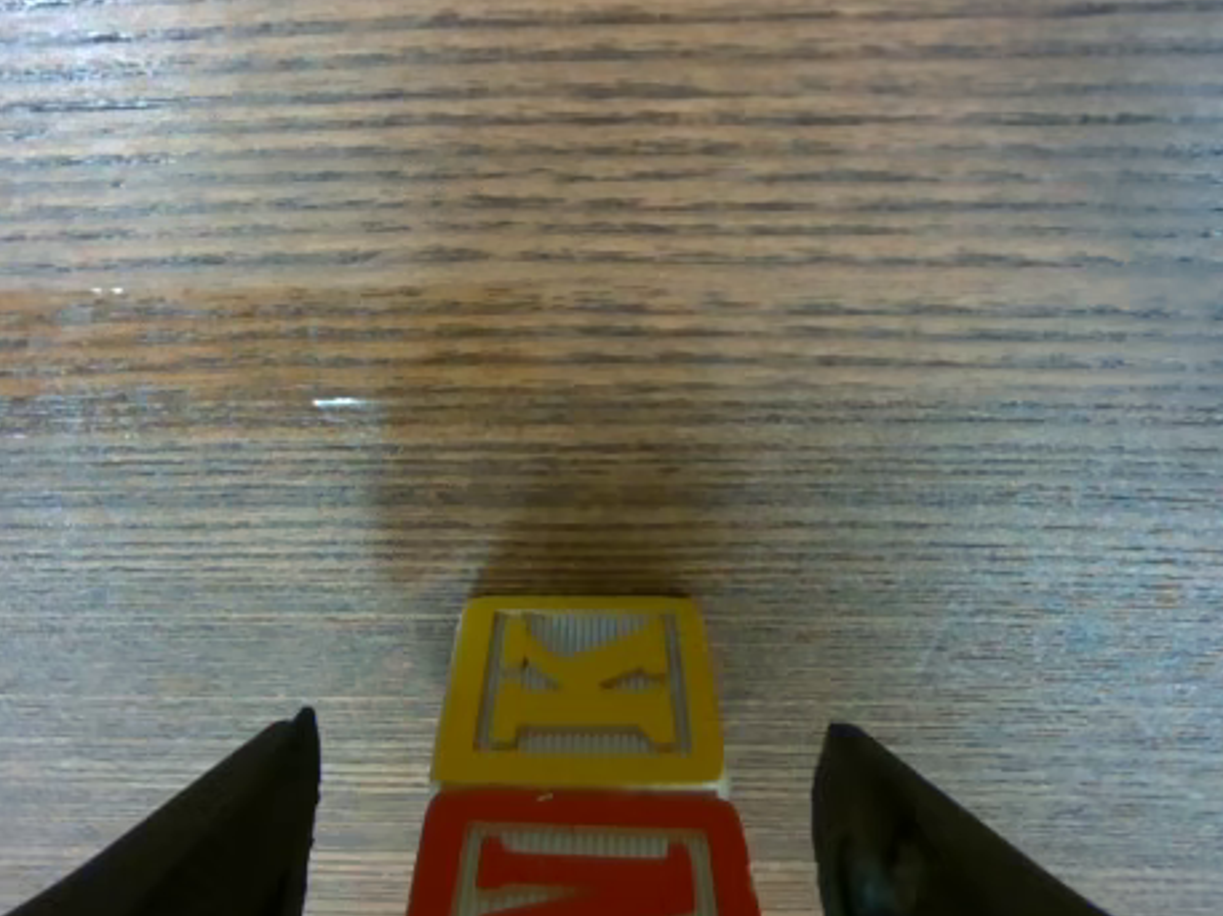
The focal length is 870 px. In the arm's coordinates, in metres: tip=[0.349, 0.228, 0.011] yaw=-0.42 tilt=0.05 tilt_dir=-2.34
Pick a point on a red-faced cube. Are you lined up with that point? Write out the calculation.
Red-faced cube: at (540, 861)
Where the gripper would land: (568, 636)
Offset right in the image ≈ -0.002 m
Offset up in the image ≈ 0.005 m (as if seen from straight overhead; perspective puts the point's pixel below the landing spot)
Image right, in the arm's axes = (cos(yaw), sin(yaw)) = (cos(-0.42), sin(-0.42)) = (0.913, -0.408)
Image up, in the arm's axes = (-sin(yaw), cos(yaw)) = (0.408, 0.913)
Move = offset right × image right + offset up × image up = -0.002 × (0.913, -0.408) + 0.005 × (0.408, 0.913) = (0.000, 0.005) m
Goal = tip + move = (0.349, 0.228) + (0.000, 0.005) = (0.349, 0.233) m
Distance to move = √(0.000² + 0.005²) = 0.005 m
Lined up (within 0.02 m)? 0.005 < 0.02, so yes
